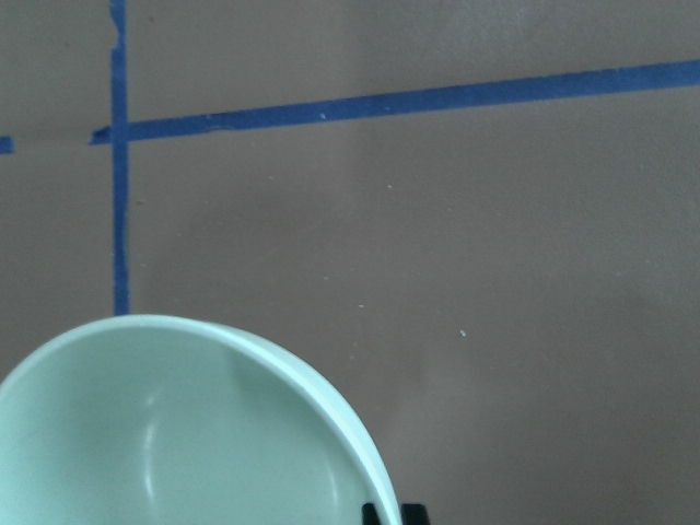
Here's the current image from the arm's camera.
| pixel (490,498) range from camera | 0.259 m |
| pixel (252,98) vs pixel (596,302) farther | Pixel (252,98) |
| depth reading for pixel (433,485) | 0.266 m |
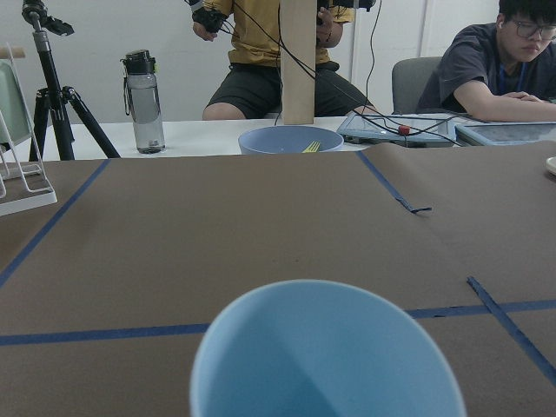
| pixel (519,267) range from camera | 0.365 m |
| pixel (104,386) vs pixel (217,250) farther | Pixel (217,250) |
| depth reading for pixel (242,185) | 0.540 m |
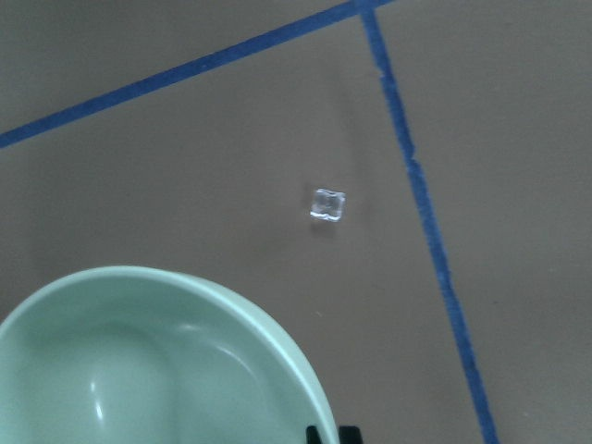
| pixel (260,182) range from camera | 0.300 m |
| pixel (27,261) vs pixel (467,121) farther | Pixel (27,261) |
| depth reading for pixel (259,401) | 0.189 m |
